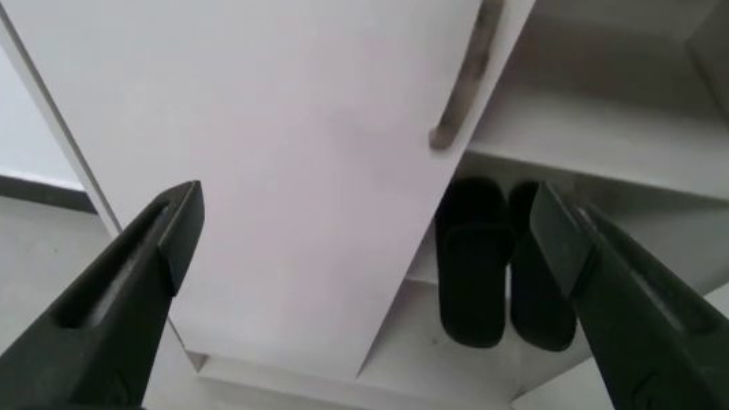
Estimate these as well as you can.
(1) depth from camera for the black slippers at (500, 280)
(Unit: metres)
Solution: 0.436
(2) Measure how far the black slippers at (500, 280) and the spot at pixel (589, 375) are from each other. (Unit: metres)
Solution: 0.147
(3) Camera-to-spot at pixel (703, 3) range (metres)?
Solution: 0.385
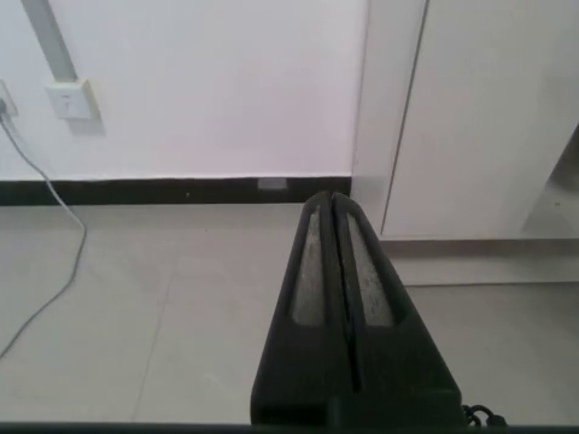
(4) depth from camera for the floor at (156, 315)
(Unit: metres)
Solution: 0.624
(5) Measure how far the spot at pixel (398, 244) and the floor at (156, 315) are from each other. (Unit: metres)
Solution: 0.412
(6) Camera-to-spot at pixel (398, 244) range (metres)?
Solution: 0.673
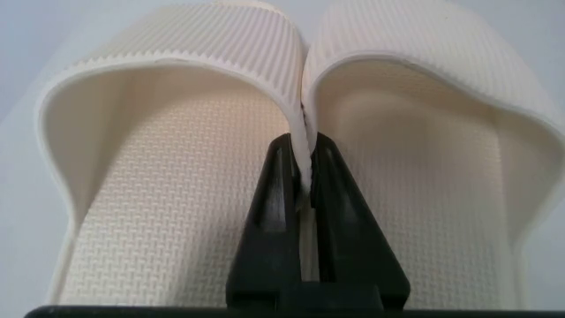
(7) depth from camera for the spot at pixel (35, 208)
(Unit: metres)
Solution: 0.163
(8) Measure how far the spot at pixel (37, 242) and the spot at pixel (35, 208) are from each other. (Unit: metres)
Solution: 0.023
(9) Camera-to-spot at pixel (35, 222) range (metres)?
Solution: 0.159
